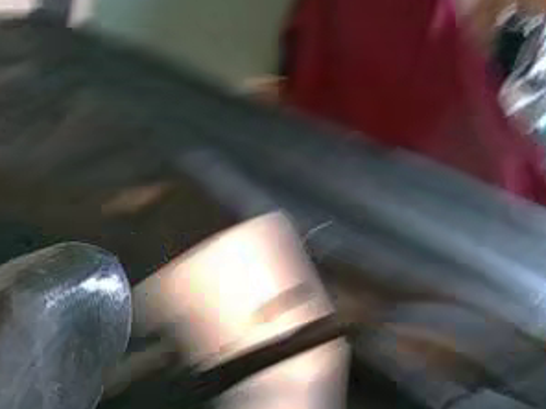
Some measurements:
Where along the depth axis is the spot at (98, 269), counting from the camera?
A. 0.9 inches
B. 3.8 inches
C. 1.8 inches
B. 3.8 inches
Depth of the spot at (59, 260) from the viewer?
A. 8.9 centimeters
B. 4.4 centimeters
A. 8.9 centimeters
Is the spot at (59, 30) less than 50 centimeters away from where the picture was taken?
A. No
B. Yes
A. No
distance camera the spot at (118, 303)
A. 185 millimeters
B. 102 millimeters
B. 102 millimeters
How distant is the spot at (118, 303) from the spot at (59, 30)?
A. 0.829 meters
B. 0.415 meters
A. 0.829 meters
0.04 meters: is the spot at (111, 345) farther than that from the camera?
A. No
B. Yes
B. Yes
